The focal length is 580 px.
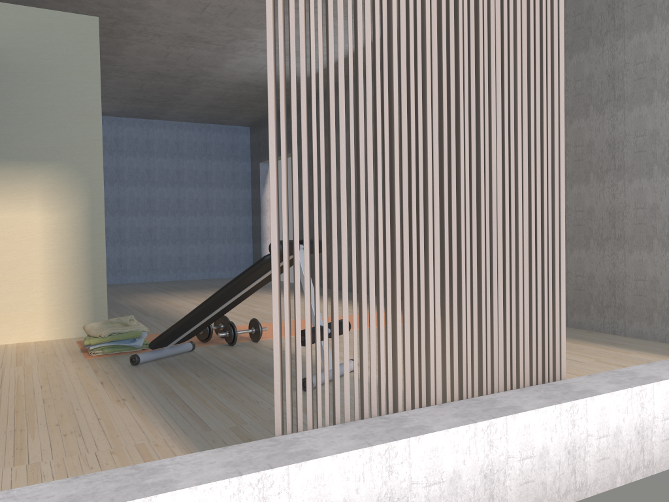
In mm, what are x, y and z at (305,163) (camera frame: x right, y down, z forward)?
(-77, -232, 1539)

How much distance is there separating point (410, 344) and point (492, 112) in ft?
2.57

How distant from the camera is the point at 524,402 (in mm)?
1747

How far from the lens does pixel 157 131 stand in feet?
32.5

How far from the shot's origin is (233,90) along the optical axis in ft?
26.2

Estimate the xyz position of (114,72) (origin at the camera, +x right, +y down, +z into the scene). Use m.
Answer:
(-2.66, -2.16, 7.01)

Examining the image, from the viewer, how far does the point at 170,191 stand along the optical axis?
1003 cm

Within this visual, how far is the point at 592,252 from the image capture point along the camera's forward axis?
437 centimetres

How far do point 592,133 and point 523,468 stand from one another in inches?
133

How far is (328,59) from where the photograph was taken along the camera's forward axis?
159 centimetres

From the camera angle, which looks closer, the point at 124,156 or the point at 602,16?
the point at 602,16

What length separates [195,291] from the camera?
8042mm

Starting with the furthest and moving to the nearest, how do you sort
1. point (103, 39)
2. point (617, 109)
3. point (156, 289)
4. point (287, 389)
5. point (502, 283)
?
point (156, 289), point (103, 39), point (617, 109), point (502, 283), point (287, 389)

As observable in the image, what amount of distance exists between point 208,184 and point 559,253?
8942 mm

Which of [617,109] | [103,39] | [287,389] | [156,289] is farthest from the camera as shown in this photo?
[156,289]

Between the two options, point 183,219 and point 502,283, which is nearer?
point 502,283

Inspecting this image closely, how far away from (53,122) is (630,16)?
14.0ft

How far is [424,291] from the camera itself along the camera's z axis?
178cm

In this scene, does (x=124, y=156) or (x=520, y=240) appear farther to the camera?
(x=124, y=156)

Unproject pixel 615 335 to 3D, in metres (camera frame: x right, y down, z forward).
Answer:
(2.04, 0.61, 4.21)

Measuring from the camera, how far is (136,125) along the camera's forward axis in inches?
383

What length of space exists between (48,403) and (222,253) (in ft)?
25.7

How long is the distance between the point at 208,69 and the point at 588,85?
14.4 feet
